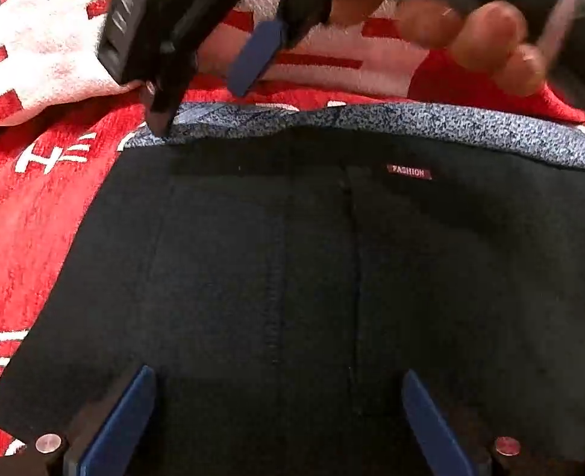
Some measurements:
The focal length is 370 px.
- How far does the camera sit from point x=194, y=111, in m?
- 0.194 metres
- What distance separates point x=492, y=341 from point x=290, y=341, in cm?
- 7.8 centimetres
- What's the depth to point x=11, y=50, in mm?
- 176 millimetres
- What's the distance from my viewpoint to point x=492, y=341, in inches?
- 4.9 inches
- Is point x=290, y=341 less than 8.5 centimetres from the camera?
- no
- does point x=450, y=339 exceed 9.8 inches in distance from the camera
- no
